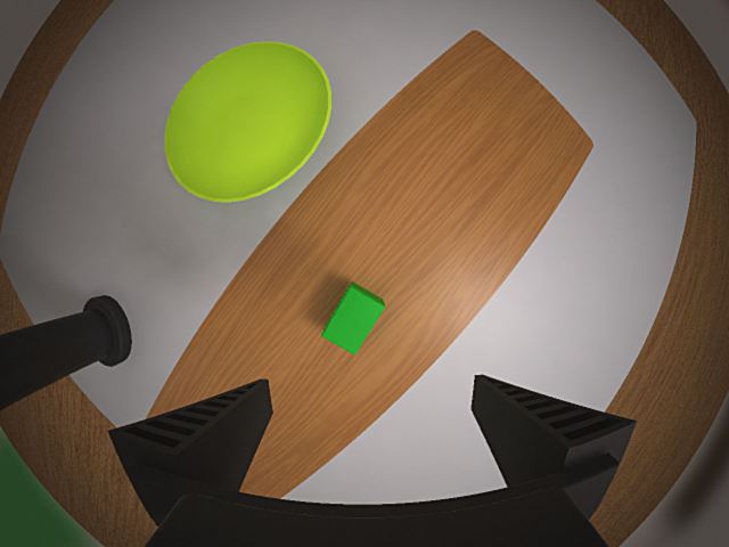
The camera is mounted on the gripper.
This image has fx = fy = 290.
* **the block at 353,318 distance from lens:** 23.2 centimetres
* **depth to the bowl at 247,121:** 24.8 centimetres
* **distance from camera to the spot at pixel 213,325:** 26.8 centimetres
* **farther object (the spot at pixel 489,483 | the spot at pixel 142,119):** the spot at pixel 489,483
